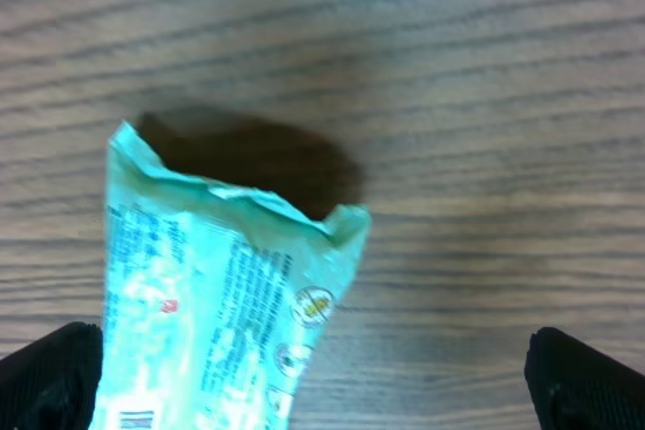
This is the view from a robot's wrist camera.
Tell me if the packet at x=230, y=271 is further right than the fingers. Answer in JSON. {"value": false}
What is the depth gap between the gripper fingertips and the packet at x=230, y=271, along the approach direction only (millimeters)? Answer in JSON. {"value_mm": 34}
